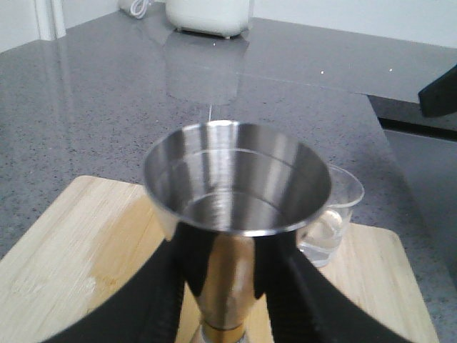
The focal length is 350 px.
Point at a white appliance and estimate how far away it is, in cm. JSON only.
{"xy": [208, 14], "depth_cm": 81.9}
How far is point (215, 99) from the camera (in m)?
0.543
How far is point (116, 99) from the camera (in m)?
0.495
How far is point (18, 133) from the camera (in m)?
0.385
